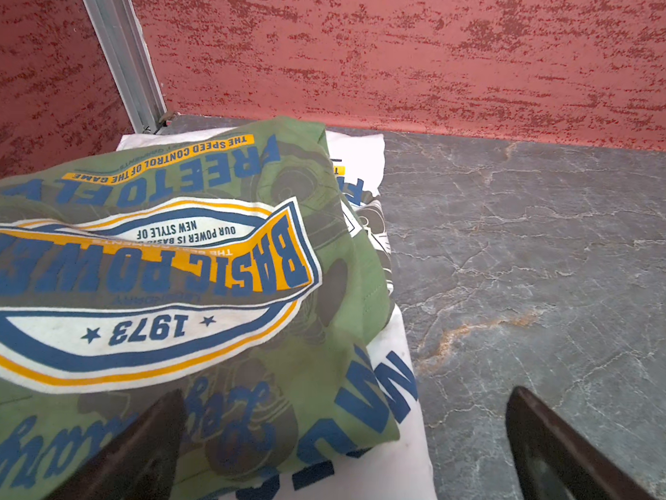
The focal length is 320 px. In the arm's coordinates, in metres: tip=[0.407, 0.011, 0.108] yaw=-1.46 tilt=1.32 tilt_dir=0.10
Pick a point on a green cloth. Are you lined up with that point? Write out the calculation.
Green cloth: at (52, 318)
Spot straight below the gripper: (333, 482)
Error right in the picture ≈ -0.131 m
Error up in the picture ≈ 0.048 m
Picture right, in the arm's axes = (cos(yaw), sin(yaw)) = (cos(-1.46), sin(-1.46)) = (0.111, -0.994)
Picture up, in the arm's axes = (-sin(yaw), cos(yaw)) = (0.994, 0.111)
Move = error right · picture right + error up · picture up = -0.131 · (0.111, -0.994) + 0.048 · (0.994, 0.111) = (0.033, 0.136) m
Goal = tip + move = (0.407, 0.011) + (0.033, 0.136) = (0.440, 0.147) m
Length of the move = √(0.033² + 0.136²) = 0.140 m
Lined up (within 0.02 m)? 0.140 ≥ 0.02, so no
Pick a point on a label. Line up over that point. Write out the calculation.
Label: at (122, 301)
Spot straight below the gripper: (333, 482)
Error right in the picture ≈ -0.109 m
Error up in the picture ≈ 0.061 m
Picture right, in the arm's axes = (cos(yaw), sin(yaw)) = (cos(-1.46), sin(-1.46)) = (0.111, -0.994)
Picture up, in the arm's axes = (-sin(yaw), cos(yaw)) = (0.994, 0.111)
Move = error right · picture right + error up · picture up = -0.109 · (0.111, -0.994) + 0.061 · (0.994, 0.111) = (0.049, 0.115) m
Goal = tip + move = (0.407, 0.011) + (0.049, 0.115) = (0.456, 0.126) m
Length of the move = √(0.049² + 0.115²) = 0.125 m
Already lined up (within 0.02 m)? 0.125 ≥ 0.02, so no
